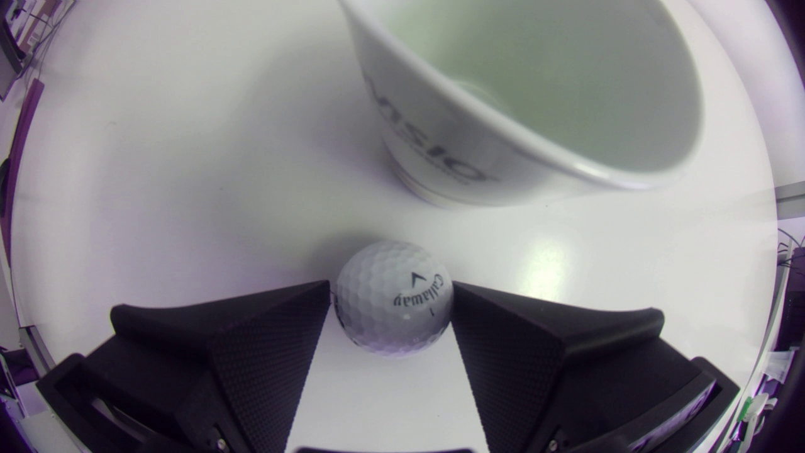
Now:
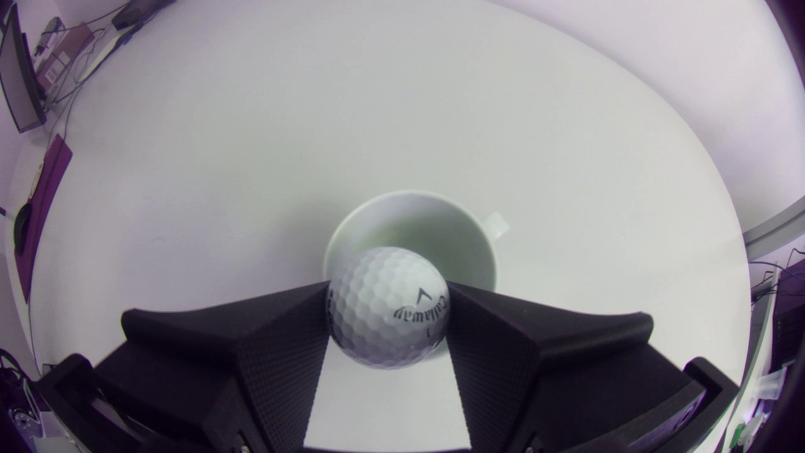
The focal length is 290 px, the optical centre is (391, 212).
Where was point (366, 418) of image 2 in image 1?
[397, 365]
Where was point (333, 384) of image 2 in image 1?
hidden
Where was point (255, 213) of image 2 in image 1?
[228, 52]
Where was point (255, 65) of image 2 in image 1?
out of view
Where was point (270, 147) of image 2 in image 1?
out of view
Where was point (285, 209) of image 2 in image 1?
[272, 37]
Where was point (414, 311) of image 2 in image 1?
moved
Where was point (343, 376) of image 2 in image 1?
hidden
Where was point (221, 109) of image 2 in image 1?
out of view
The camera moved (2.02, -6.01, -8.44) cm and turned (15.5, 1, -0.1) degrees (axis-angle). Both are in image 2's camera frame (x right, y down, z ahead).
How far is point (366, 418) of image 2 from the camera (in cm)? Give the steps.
In image 1: (397, 365)
Lens distortion: too large to triangulate
Depth by eye: about 18.2 cm
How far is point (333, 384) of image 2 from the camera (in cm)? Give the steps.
In image 1: hidden, so can't triangulate
Depth by eye: about 19.1 cm
